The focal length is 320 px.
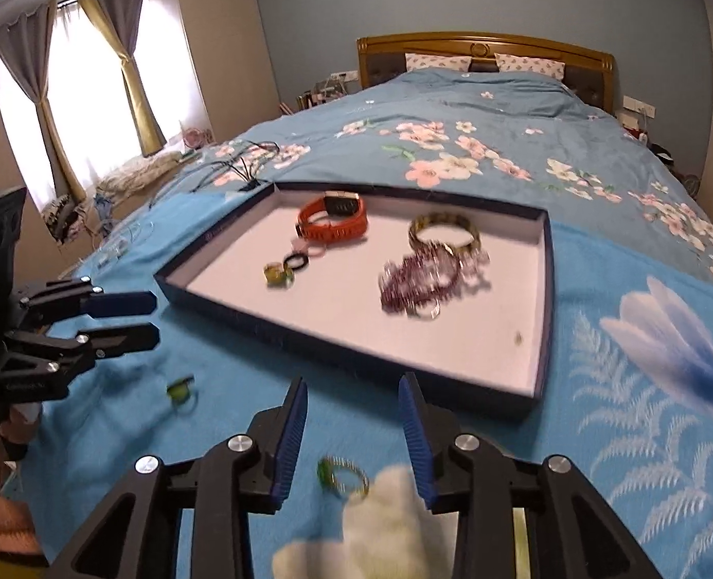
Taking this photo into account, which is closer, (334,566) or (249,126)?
(334,566)

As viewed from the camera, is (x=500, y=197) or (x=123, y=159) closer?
(x=500, y=197)

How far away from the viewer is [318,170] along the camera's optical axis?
57.6 cm

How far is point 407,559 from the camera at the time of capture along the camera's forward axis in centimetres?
9.7

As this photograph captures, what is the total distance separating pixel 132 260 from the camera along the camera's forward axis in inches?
12.86

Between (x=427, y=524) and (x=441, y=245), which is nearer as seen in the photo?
(x=427, y=524)

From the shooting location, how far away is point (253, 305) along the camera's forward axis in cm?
23.6

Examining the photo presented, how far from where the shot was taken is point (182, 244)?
13.21 inches

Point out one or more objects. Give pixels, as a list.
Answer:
- gold-and-green ring [345, 476]

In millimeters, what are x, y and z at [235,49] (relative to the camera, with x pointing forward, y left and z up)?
(1956, 998, 2051)

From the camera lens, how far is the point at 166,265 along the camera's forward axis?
0.819ft

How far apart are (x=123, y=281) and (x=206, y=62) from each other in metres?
2.49

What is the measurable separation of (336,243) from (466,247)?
11.3cm

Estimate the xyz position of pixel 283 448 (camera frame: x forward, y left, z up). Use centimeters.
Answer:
(7.7, 2.0, -4.4)

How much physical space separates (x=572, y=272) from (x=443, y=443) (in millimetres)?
207

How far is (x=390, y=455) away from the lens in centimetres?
13.8

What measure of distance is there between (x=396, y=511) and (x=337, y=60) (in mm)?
2789

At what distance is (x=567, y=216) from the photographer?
0.40 meters
